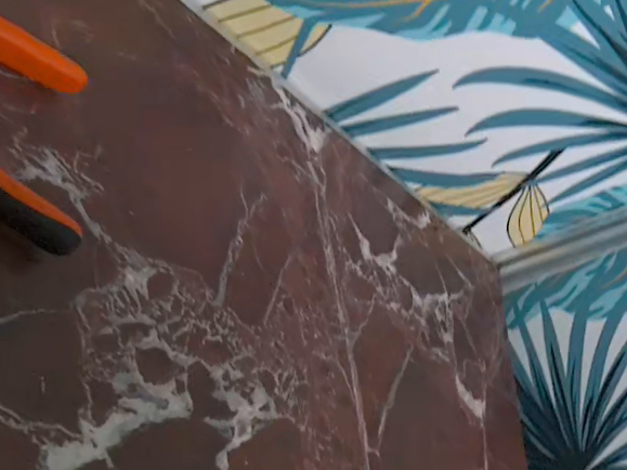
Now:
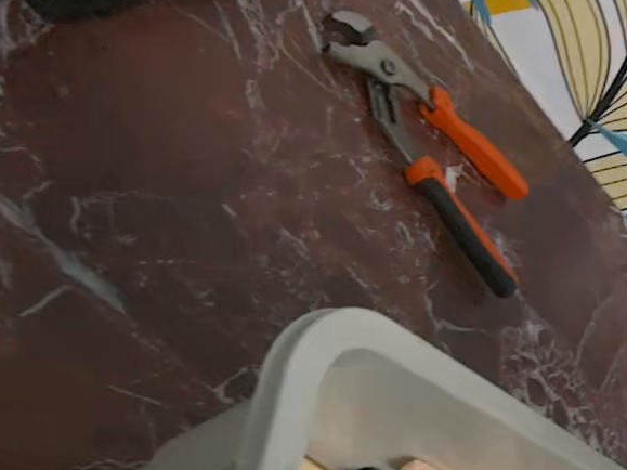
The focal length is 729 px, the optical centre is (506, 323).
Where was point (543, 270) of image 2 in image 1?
[144, 185]
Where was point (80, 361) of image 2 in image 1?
out of view
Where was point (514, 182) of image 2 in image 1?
[57, 68]
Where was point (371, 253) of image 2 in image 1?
out of view
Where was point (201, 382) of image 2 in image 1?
out of view
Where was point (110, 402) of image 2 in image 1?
out of view
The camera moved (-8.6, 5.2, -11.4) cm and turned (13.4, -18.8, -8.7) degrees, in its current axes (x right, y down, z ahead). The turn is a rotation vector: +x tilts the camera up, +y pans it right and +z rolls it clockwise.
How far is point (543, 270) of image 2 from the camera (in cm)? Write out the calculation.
Same point in image 1: (144, 185)
Lens distortion: small, but non-square pixels can throw off triangulation
Estimated depth ≈ 59.2 cm
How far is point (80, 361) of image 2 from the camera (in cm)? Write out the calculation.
Same point in image 1: out of view, so can't triangulate
Estimated depth ≈ 29.0 cm
